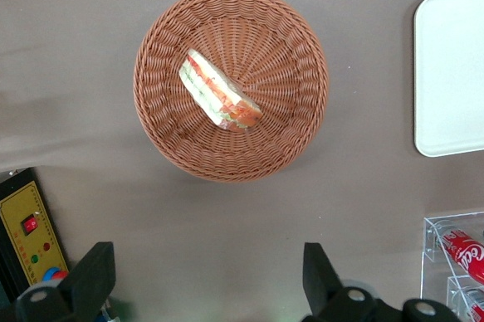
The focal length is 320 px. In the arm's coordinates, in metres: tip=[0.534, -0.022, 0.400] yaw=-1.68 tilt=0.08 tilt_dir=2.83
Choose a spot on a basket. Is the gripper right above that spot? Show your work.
Basket: pixel (246, 31)
Spot straight below the gripper: (230, 119)
Gap right in the picture ≈ 0.028 m
Gap up in the picture ≈ 0.141 m
Picture right, in the arm's axes = (cos(yaw), sin(yaw)) = (cos(-1.68), sin(-1.68)) = (-0.109, -0.994)
Picture up, in the arm's axes = (-sin(yaw), cos(yaw)) = (0.994, -0.109)
Move = gap right × picture right + gap up × picture up = 0.028 × (-0.109, -0.994) + 0.141 × (0.994, -0.109) = (0.137, -0.043) m
New position = tip + move = (0.534, -0.022) + (0.137, -0.043) = (0.671, -0.065) m
Distance to move = √(0.137² + (-0.043)²) = 0.144 m
Lined up (within 0.02 m)? 0.144 ≥ 0.02, so no
